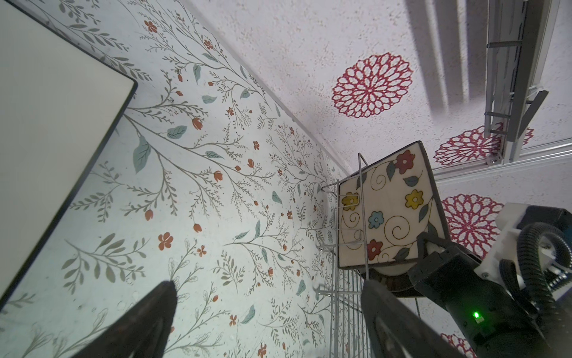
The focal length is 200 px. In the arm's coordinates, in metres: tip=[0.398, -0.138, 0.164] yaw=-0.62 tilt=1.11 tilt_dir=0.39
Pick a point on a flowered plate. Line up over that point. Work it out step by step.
Flowered plate: at (386, 210)
Spot straight below the gripper: (143, 281)
Error right in the image ~ 0.355 m
Error up in the image ~ 0.102 m
Image right, in the arm's axes = (cos(yaw), sin(yaw)) = (cos(-0.62), sin(-0.62)) = (0.814, -0.581)
Image up, in the arm's axes = (-sin(yaw), cos(yaw)) = (0.581, 0.814)
Move = error right * image right + error up * image up = 0.355 * (0.814, -0.581) + 0.102 * (0.581, 0.814) = (0.348, -0.123) m
Target = tip + move = (0.398, -0.138) + (0.348, -0.123) = (0.746, -0.261) m
Length of the move = sqrt(0.348**2 + (-0.123)**2) = 0.369 m
Lined up before the move (within 0.02 m)? 0.369 >= 0.02, so no
